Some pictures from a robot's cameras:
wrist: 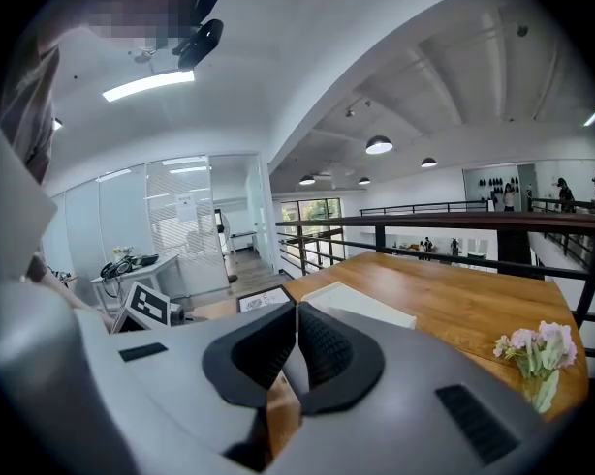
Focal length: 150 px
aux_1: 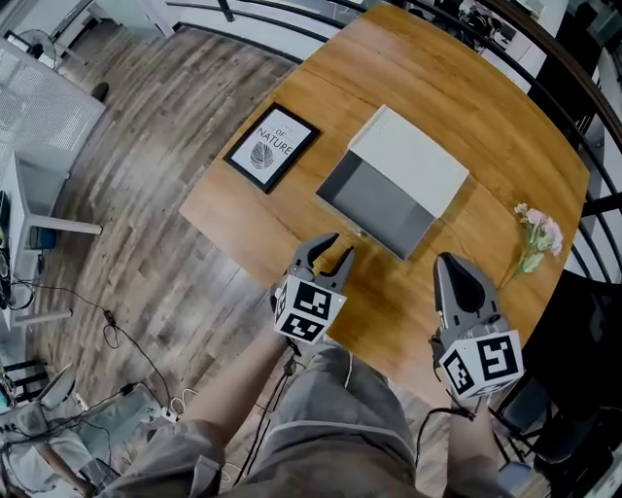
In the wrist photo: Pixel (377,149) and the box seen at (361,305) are 10 ft apart.
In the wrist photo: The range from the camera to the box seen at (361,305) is 1 ft.
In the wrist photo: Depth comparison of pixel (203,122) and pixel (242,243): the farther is pixel (242,243).
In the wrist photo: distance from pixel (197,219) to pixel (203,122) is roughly 6 ft
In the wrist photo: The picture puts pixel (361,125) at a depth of 11 ft.
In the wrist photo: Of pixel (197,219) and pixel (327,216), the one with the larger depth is pixel (327,216).
